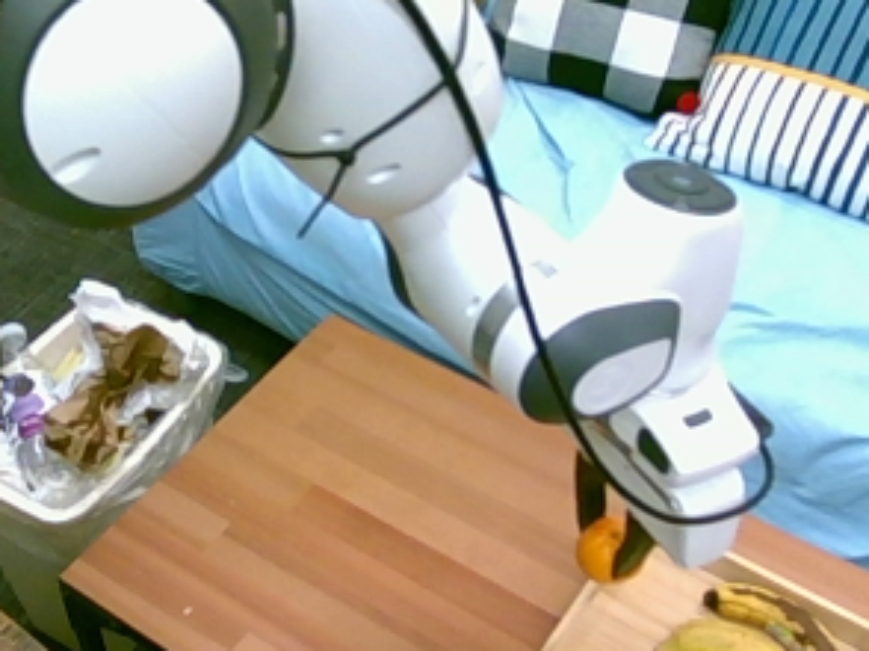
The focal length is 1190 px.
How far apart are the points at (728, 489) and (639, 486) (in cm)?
7.0
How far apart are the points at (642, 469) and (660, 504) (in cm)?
2.8
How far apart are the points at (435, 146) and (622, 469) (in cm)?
42.4
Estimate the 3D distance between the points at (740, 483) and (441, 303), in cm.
23.7
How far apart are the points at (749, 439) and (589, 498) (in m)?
0.18
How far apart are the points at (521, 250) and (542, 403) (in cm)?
9.7
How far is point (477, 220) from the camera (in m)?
0.74
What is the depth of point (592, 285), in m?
0.69
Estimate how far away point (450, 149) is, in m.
0.51
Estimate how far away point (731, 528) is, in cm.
80.9
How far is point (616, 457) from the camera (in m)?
0.86
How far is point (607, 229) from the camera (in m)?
0.70
